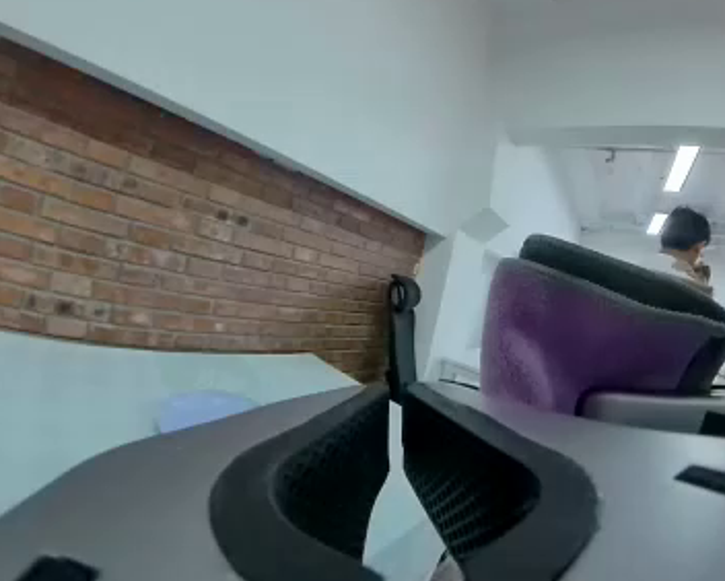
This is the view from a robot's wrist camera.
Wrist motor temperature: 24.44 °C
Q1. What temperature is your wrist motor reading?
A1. 24.44 °C

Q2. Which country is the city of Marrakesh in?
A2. Morocco

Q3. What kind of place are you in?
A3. I'm in an indoor room with white walls, a section of brick wall and ceiling lights.

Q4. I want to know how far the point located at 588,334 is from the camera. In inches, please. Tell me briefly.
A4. Depth: 5.0 inches.

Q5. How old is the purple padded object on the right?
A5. I can't tell its age from a photo.

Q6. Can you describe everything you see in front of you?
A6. My black gripper fingers reach into view from the bottom, with a brick wall below a white surface on the left. On the right is a padded purple object with a dark top edge, and behind it is a person with short dark hair. Long bright lights hang from the ceiling in the background.

